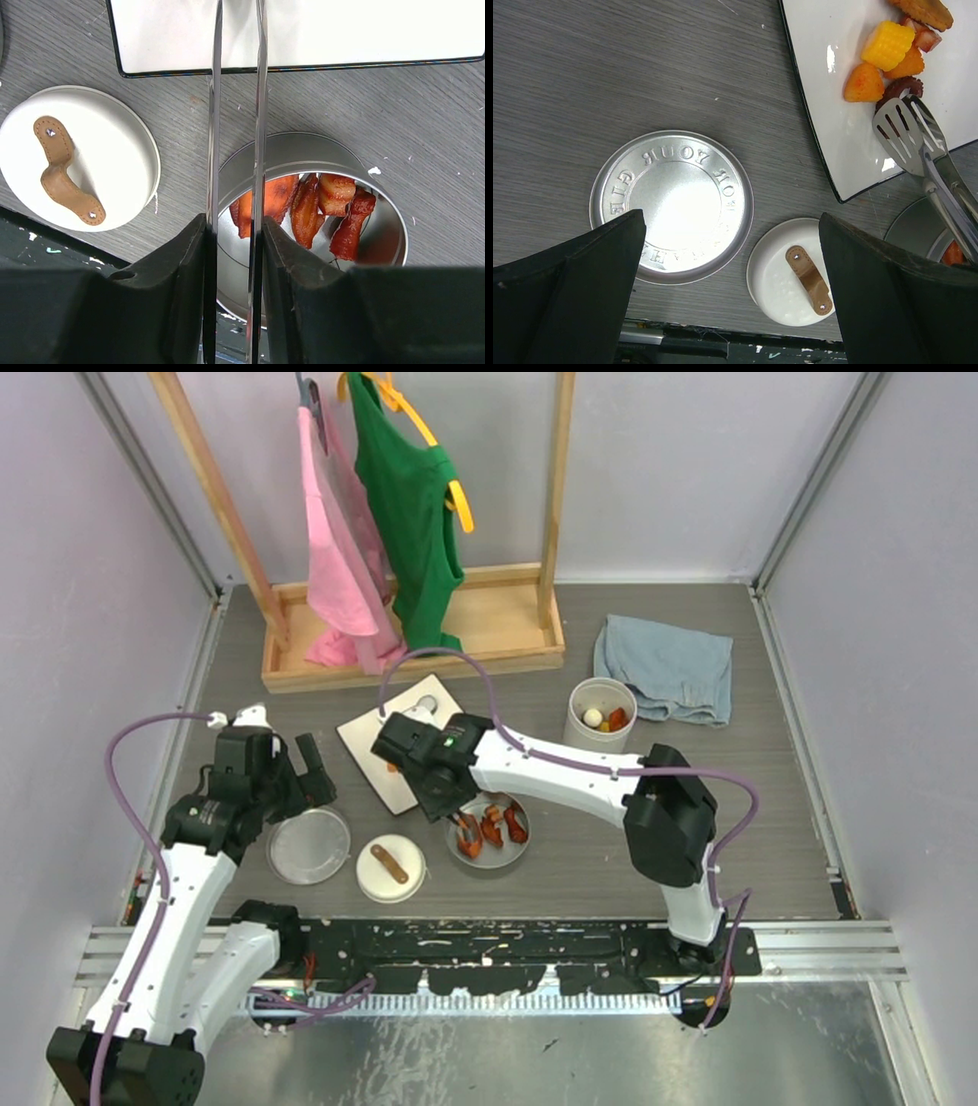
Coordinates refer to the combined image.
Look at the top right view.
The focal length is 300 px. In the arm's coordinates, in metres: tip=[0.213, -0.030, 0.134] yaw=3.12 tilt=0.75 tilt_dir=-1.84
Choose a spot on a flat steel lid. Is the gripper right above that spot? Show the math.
Flat steel lid: at (672, 205)
Where the gripper would land: (702, 181)
Offset right in the picture ≈ -0.027 m
Offset up in the picture ≈ -0.021 m
Picture right, in the arm's axes = (cos(yaw), sin(yaw)) = (cos(3.12), sin(3.12)) = (-1.000, 0.022)
Picture up, in the arm's axes = (-sin(yaw), cos(yaw)) = (-0.022, -1.000)
Move = offset right × picture right + offset up × picture up = -0.027 × (-1.000, 0.022) + (-0.021) × (-0.022, -1.000) = (0.027, 0.020) m
Target = tip + move = (0.213, -0.030) + (0.027, 0.020) = (0.240, -0.010) m
Distance to move = √(0.027² + 0.020²) = 0.034 m
Lined up (within 0.02 m)? 0.034 ≥ 0.02, so no
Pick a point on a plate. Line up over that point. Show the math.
Plate: at (849, 144)
Where the gripper would land: (702, 181)
Offset right in the picture ≈ 0.133 m
Offset up in the picture ≈ 0.035 m
Picture right, in the arm's axes = (cos(yaw), sin(yaw)) = (cos(3.12), sin(3.12)) = (-1.000, 0.022)
Picture up, in the arm's axes = (-sin(yaw), cos(yaw)) = (-0.022, -1.000)
Move = offset right × picture right + offset up × picture up = 0.133 × (-1.000, 0.022) + 0.035 × (-0.022, -1.000) = (-0.134, -0.032) m
Target = tip + move = (0.213, -0.030) + (-0.134, -0.032) = (0.079, -0.062) m
Distance to move = √((-0.134)² + (-0.032)²) = 0.138 m
Lined up already (within 0.02 m)? 0.138 ≥ 0.02, so no
